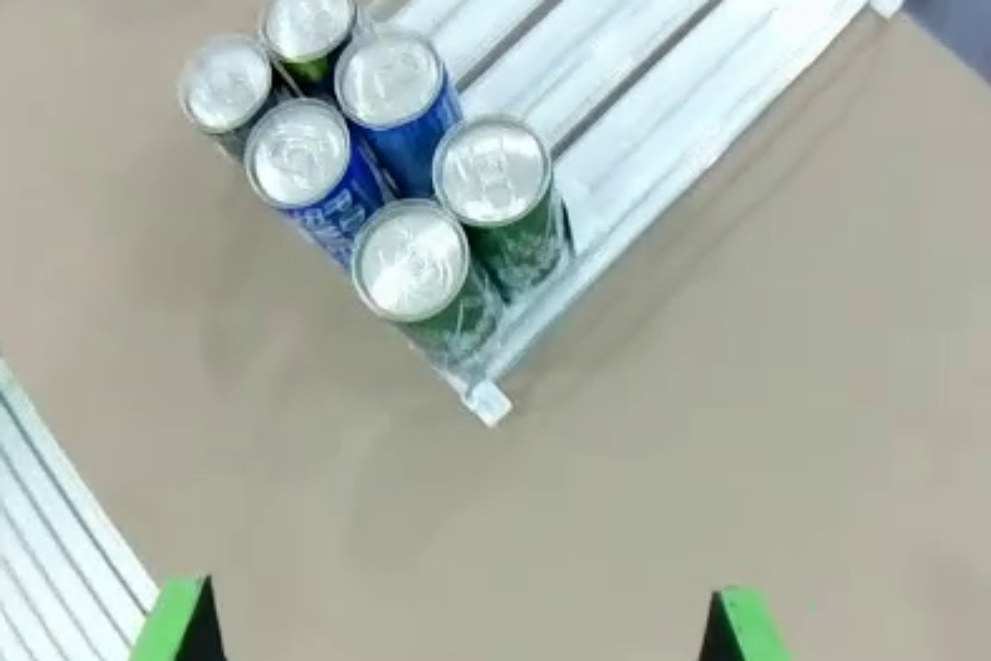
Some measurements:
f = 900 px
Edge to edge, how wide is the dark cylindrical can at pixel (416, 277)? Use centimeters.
Maybe 4.7 centimeters.

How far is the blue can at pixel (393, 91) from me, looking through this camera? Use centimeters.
Depth: 40.4 centimeters.

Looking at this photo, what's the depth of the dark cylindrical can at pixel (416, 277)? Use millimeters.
386 millimeters from the camera.

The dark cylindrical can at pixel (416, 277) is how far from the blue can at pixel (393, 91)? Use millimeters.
About 90 millimeters apart.

